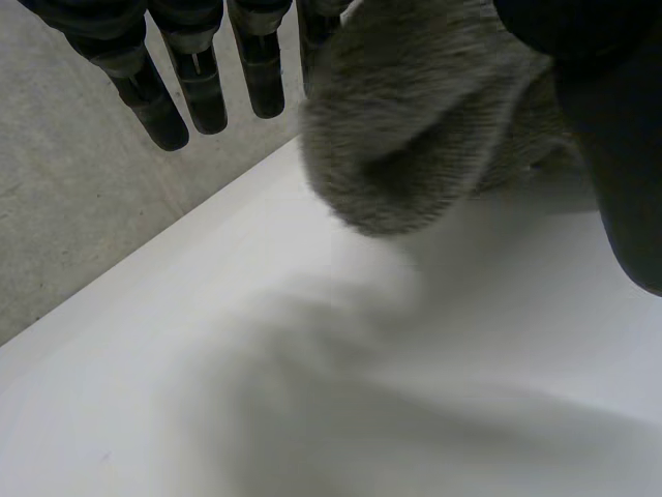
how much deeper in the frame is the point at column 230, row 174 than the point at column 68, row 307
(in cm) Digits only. 17.4
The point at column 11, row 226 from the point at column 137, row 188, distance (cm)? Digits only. 15.3
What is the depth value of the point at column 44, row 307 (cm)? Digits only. 50.8
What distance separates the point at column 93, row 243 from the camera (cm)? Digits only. 54.2
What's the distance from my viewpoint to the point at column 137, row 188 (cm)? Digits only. 57.5
